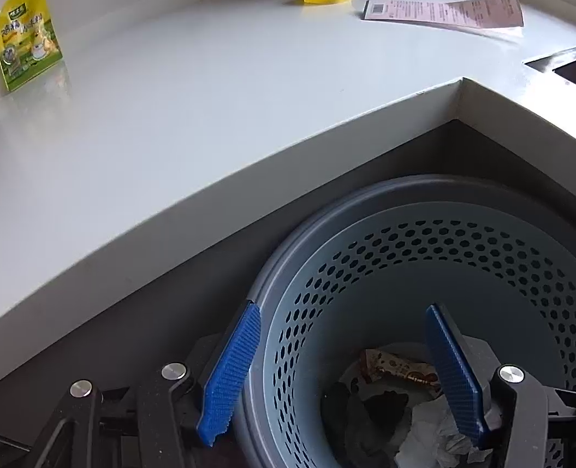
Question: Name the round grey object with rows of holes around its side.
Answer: A waste bin or basket

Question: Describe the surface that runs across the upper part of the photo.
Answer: It is a smooth white tabletop or counter with a straight edge.

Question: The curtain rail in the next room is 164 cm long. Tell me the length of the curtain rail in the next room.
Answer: The curtain rail is 164 cm long.

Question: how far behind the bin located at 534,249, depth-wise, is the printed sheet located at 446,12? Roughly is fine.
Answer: 7 cm

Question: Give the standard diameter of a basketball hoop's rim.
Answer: A standard basketball rim is 18 inches, or about 46 cm, across on the inside.

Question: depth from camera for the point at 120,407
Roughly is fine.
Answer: 7 cm

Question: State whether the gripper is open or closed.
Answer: The gripper is open, with a wide gap between its two blue-padded fingers.

